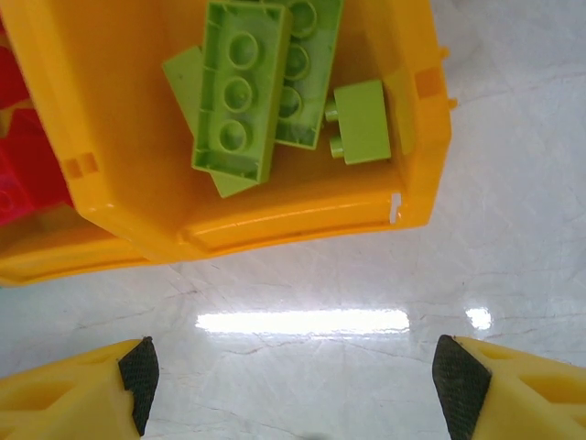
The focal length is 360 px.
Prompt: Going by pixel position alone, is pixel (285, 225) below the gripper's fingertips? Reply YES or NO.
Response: NO.

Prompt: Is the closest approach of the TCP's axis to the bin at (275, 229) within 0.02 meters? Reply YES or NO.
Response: YES

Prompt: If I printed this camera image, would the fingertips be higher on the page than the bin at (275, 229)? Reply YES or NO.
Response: NO.

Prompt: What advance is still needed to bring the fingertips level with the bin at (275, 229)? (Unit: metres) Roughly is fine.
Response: The bin at (275, 229) is 0.08 meters ahead.

